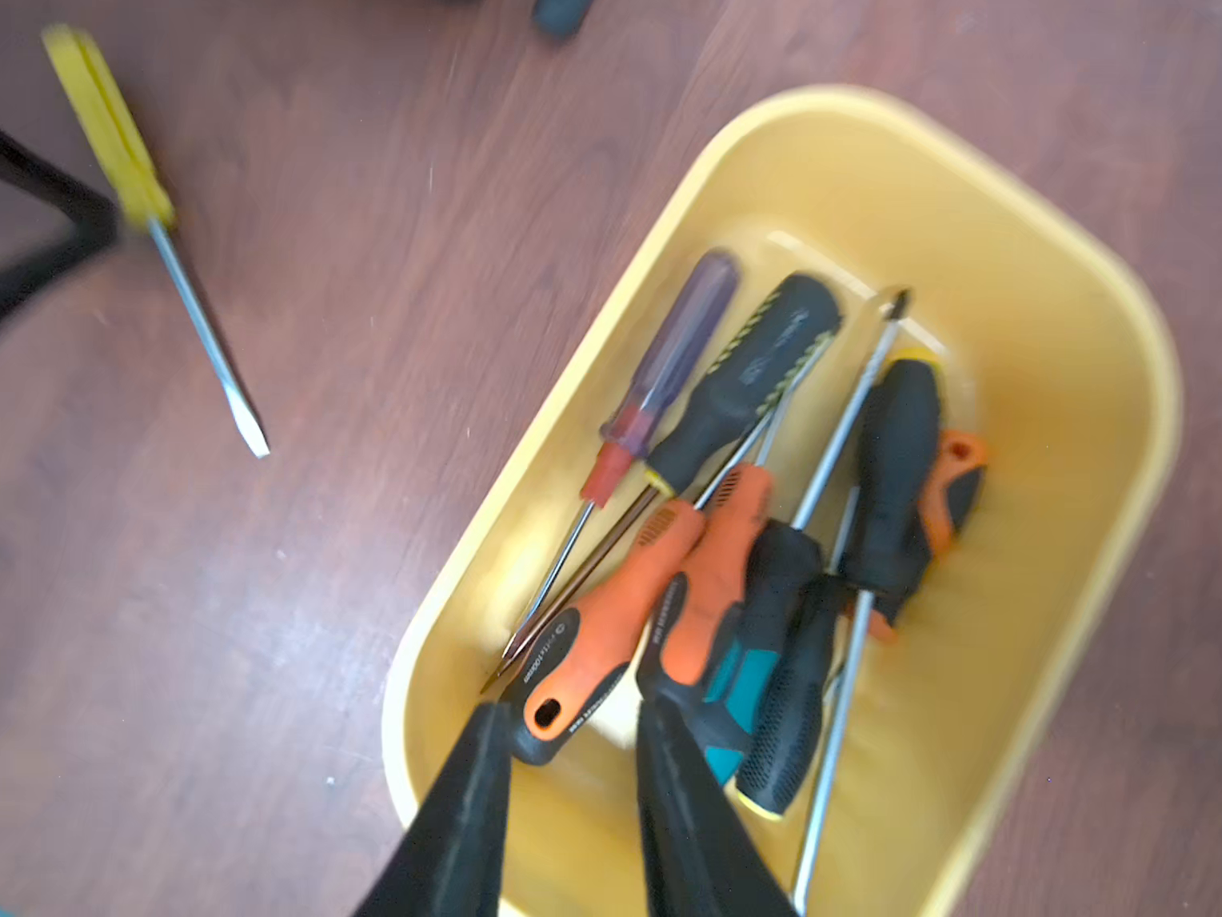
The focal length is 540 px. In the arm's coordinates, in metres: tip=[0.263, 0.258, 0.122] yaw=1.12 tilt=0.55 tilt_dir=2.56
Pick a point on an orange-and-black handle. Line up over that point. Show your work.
Orange-and-black handle: pixel (601, 622)
Going straight down, the gripper lands at: (557, 597)
Error right in the image ~ 0.014 m
Error up in the image ~ -0.004 m
Image right, in the arm's axes = (cos(yaw), sin(yaw)) = (cos(1.12), sin(1.12)) = (0.436, 0.900)
Image up, in the arm's axes = (-sin(yaw), cos(yaw)) = (-0.900, 0.436)
Move = error right * image right + error up * image up = 0.014 * (0.436, 0.900) + (-0.004) * (-0.900, 0.436) = (0.010, 0.011) m
Target = tip + move = (0.263, 0.258) + (0.010, 0.011) = (0.273, 0.269) m
Distance to move = sqrt(0.010**2 + 0.011**2) = 0.015 m
Lined up to begin with (within 0.02 m)? 0.015 < 0.02, so yes
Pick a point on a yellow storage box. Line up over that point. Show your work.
Yellow storage box: pixel (1017, 230)
Going straight down, the gripper lands at: (557, 597)
Error right in the image ~ 0.145 m
Error up in the image ~ 0.118 m
Image right, in the arm's axes = (cos(yaw), sin(yaw)) = (cos(1.12), sin(1.12)) = (0.436, 0.900)
Image up, in the arm's axes = (-sin(yaw), cos(yaw)) = (-0.900, 0.436)
Move = error right * image right + error up * image up = 0.145 * (0.436, 0.900) + 0.118 * (-0.900, 0.436) = (-0.043, 0.182) m
Target = tip + move = (0.263, 0.258) + (-0.043, 0.182) = (0.220, 0.440) m
Distance to move = sqrt((-0.043)**2 + 0.182**2) = 0.187 m
Lined up to begin with (within 0.02 m)? 0.187 >= 0.02, so no
